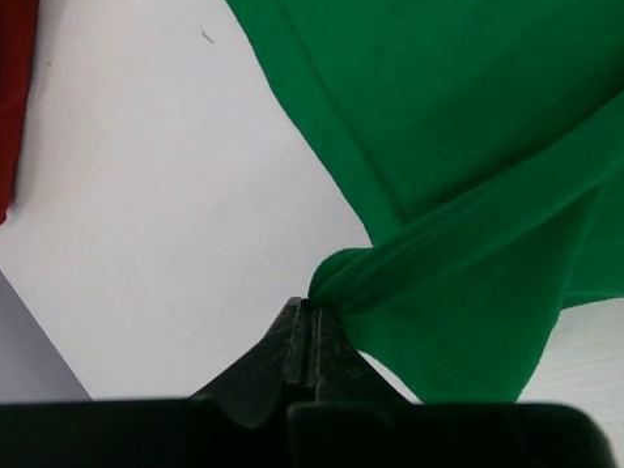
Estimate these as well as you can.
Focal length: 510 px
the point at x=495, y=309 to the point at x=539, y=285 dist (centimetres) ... 1.7
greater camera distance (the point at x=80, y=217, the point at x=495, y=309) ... point at x=80, y=217
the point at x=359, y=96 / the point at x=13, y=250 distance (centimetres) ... 30.0
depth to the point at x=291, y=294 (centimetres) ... 25.1
